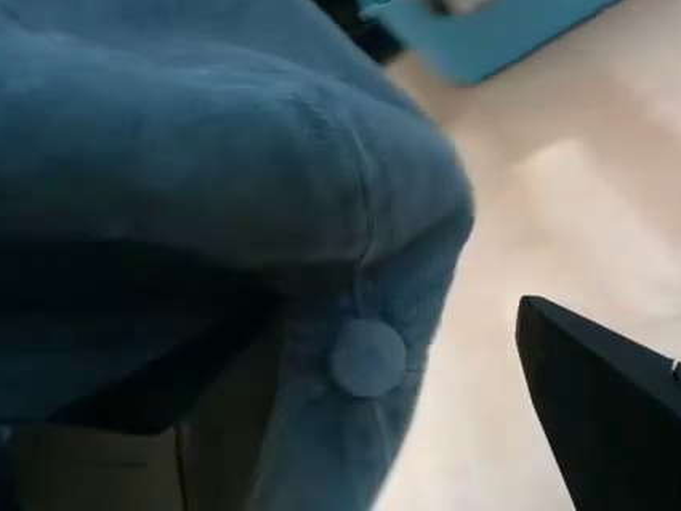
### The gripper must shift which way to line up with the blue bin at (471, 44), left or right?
right

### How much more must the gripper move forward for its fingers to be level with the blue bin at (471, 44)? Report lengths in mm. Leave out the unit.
377

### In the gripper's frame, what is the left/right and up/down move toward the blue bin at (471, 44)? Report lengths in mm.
87 to the right, 52 up

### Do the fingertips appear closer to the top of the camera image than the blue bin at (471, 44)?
no

